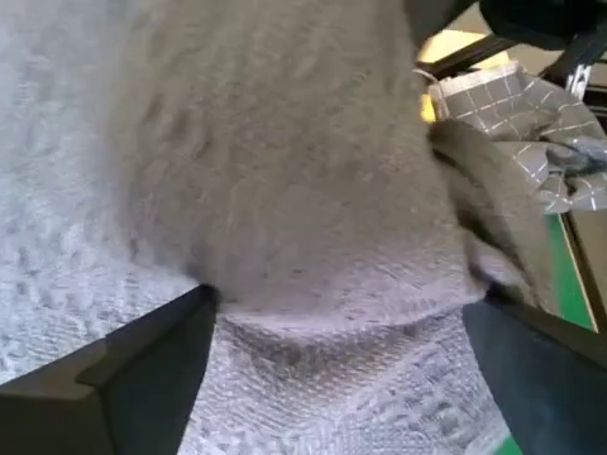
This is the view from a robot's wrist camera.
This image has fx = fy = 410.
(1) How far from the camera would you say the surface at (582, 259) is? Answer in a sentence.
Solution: From the viewpoint of this photo, the surface at (582, 259) is 0.544 m away.
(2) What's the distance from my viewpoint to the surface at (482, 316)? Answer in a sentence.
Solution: The surface at (482, 316) has a depth from the camera of 0.096 m.
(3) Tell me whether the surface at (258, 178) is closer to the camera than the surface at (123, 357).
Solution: No.
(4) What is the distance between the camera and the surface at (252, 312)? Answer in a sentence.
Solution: The z-distance from the camera to the surface at (252, 312) is 0.105 m.
